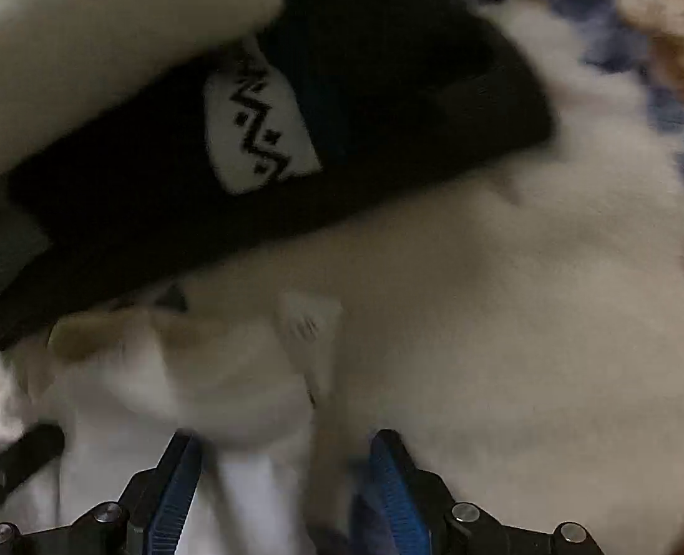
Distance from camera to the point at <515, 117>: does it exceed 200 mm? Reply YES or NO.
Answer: NO
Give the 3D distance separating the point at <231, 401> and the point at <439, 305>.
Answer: 59 mm
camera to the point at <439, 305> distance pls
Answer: 95 mm
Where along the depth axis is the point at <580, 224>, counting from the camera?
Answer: 85 mm
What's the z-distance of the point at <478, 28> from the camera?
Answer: 96 mm
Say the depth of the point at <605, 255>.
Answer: 81 mm
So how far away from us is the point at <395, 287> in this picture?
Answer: 99 mm
